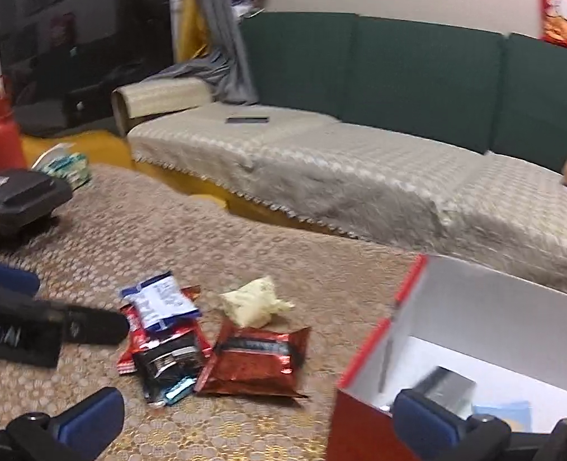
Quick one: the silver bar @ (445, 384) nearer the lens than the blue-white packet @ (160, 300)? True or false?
true
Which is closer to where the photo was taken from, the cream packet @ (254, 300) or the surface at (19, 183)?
cream packet @ (254, 300)
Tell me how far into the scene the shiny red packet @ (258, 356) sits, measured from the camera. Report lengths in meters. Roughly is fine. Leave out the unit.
0.36
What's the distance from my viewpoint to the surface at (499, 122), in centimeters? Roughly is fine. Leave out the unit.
133
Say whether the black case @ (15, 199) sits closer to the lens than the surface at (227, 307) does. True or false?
false
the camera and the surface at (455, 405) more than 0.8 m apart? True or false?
false
